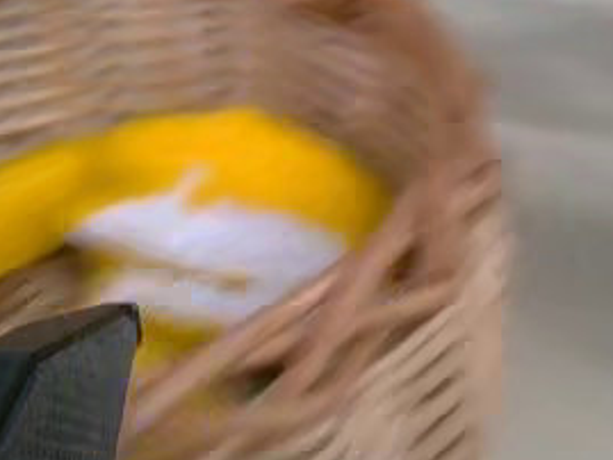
depth at point x=208, y=117:
246 mm
sensor-to-point x=383, y=290 distance:
148 mm
farther from camera (point x=172, y=87 vs point x=491, y=265):
point x=172, y=87
camera range to point x=62, y=297:
272 mm
distance from camera to point x=19, y=96:
284 mm
point x=447, y=99 depth value:
189 mm
